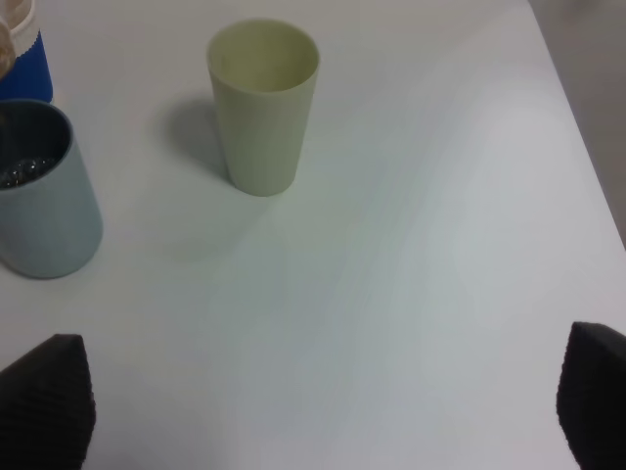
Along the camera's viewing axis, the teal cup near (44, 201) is 32.5cm out.
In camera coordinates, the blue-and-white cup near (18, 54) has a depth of 41.4cm.
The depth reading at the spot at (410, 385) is 36.1cm.
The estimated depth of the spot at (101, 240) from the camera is 40.5cm.
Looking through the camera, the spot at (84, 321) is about 37.0cm away.
